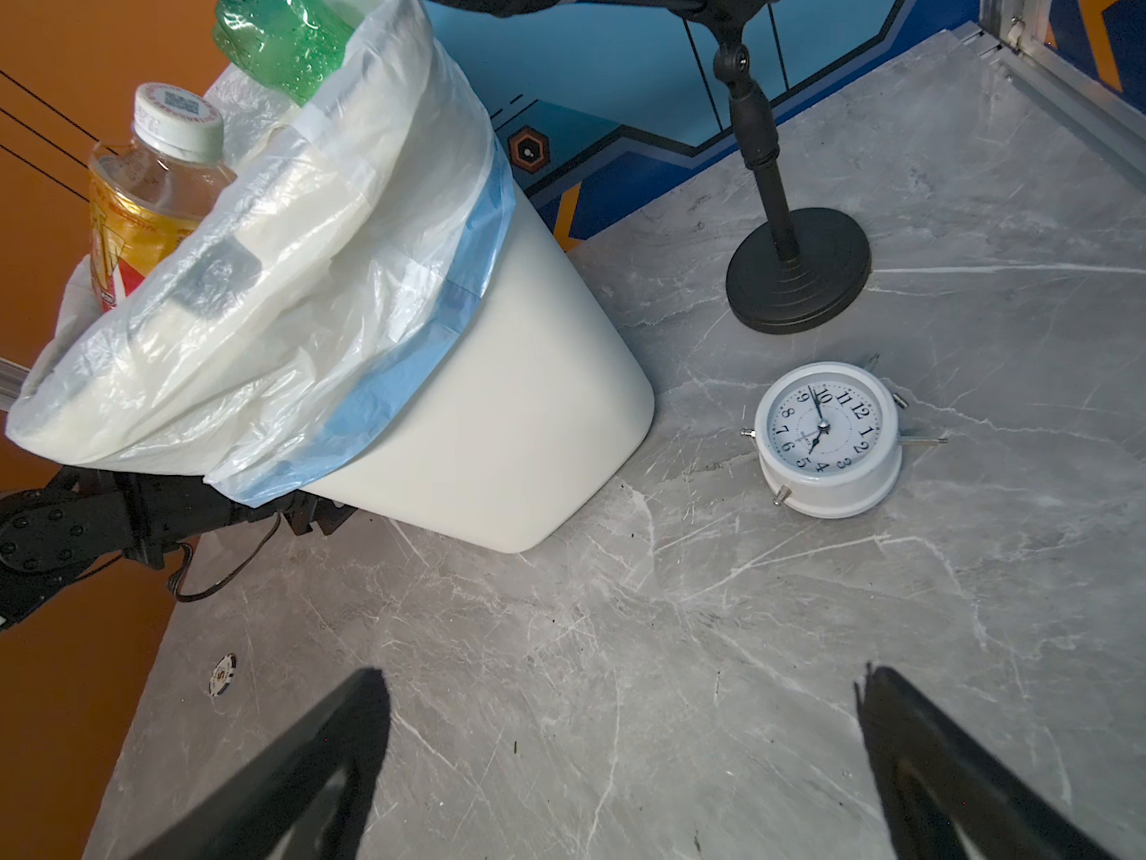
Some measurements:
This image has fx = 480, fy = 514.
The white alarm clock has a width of 8.1 centimeters.
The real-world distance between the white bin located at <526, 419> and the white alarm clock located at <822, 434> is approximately 18.3 centimeters.
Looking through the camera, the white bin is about 30.0 centimeters away.
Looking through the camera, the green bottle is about 26.6 centimeters away.
